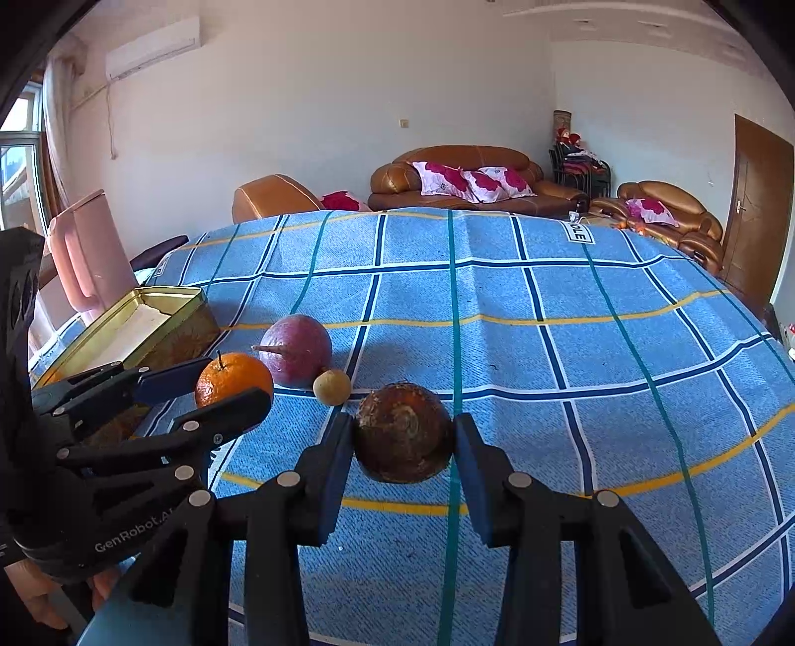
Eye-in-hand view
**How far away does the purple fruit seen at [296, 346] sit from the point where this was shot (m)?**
0.184

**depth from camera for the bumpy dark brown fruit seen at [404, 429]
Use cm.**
10.8

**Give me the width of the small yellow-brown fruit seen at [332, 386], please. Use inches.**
1.0

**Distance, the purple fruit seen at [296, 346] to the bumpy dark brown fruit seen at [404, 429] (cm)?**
10.5

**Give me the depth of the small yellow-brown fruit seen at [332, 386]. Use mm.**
187

